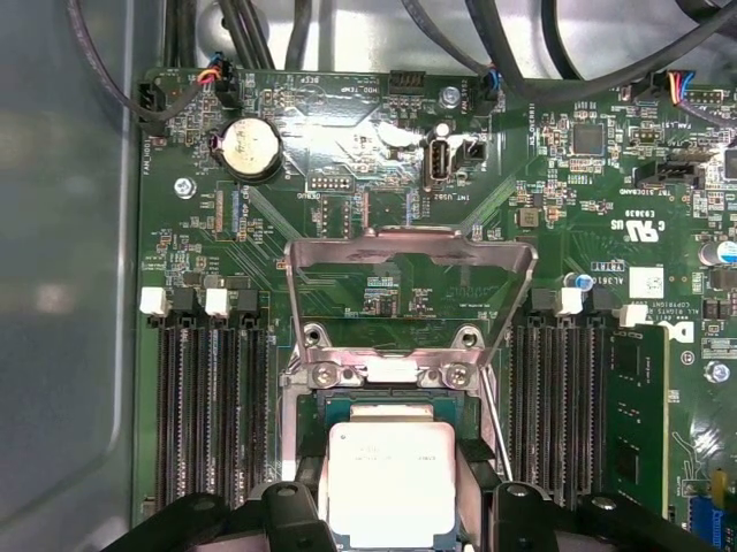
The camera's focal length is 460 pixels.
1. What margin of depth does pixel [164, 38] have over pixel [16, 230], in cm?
Approximately 7.1 cm.
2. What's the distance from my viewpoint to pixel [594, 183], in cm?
It's roughly 16.9 cm from the lens.
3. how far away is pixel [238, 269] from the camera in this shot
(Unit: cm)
16.4 cm.
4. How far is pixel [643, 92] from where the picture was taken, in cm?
Depth: 16.7 cm.
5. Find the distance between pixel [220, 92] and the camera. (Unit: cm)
About 15.3 cm from the camera.
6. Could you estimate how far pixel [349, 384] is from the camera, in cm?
Around 16.1 cm.
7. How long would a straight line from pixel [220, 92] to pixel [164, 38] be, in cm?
About 5.2 cm, straight-line.
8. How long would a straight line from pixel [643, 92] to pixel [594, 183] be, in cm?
The distance is about 3.7 cm.
